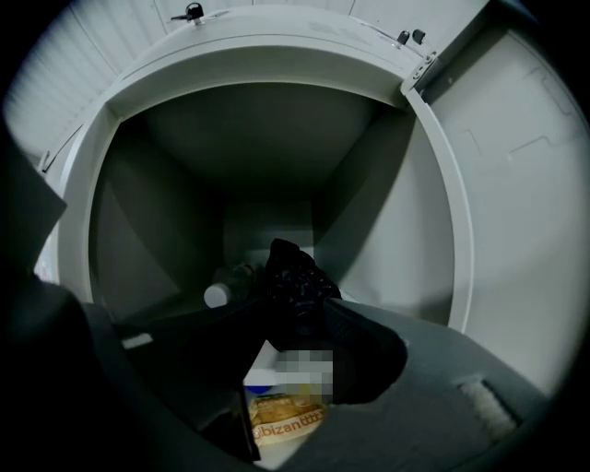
I need to know: is the spot at (306, 140) nearer the camera than the spot at (373, 161) is? True or false?
False
What's the z-distance of the spot at (352, 121) from the camera? Round it.
13 cm
What's farther from the viewpoint: the spot at (359, 253) or the spot at (420, 212)?
The spot at (359, 253)
What's the camera's distance to the spot at (339, 279)? Round it.
26 cm
Give me the range from the camera to the spot at (265, 230). Round it.
43 cm
Based on this photo, what's the distance between the spot at (306, 140) and the spot at (373, 161)? Round it.
9 cm
How much distance lies between the spot at (339, 279) and the spot at (420, 212), point to point? Round it.
20 cm
Estimate the true distance between the spot at (359, 253) and the spot at (352, 121). Round it.
18 cm
